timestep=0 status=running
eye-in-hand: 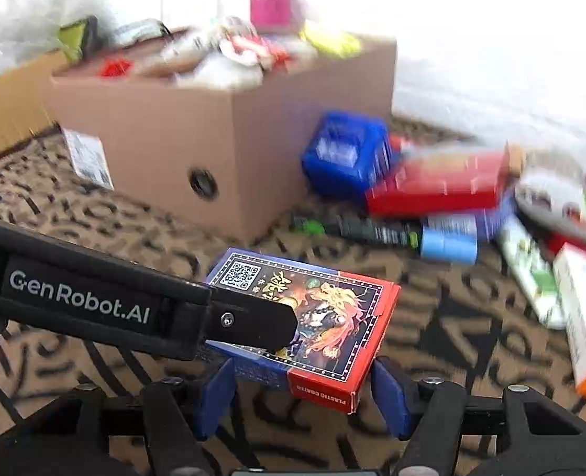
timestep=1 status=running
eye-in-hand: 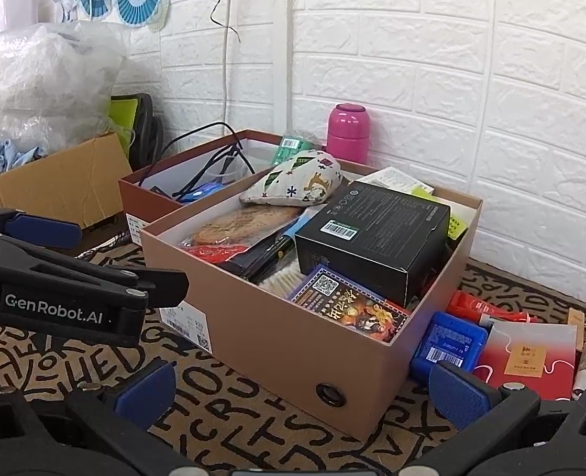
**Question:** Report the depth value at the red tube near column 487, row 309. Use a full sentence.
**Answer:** The depth of the red tube near column 487, row 309 is 0.426 meters.

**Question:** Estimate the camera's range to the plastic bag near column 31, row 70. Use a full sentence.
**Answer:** Measured from the camera, the plastic bag near column 31, row 70 is 0.582 meters away.

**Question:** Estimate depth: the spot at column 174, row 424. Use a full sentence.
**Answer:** The distance between the camera and the spot at column 174, row 424 comes out to 0.302 meters.

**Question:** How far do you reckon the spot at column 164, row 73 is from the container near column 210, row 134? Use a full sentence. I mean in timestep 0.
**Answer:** The spot at column 164, row 73 and the container near column 210, row 134 are 0.187 meters apart.

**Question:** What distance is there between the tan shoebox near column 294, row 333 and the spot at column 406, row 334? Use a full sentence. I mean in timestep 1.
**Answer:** The tan shoebox near column 294, row 333 and the spot at column 406, row 334 are 0.080 meters apart.

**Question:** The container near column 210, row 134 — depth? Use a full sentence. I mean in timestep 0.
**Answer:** The depth of the container near column 210, row 134 is 0.247 meters.

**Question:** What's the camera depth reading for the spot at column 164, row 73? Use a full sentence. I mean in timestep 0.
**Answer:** The spot at column 164, row 73 sits 0.376 meters from the camera.

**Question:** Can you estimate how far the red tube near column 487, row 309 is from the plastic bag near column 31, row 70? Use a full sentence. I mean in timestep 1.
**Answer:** The plastic bag near column 31, row 70 and the red tube near column 487, row 309 are 0.861 meters apart.

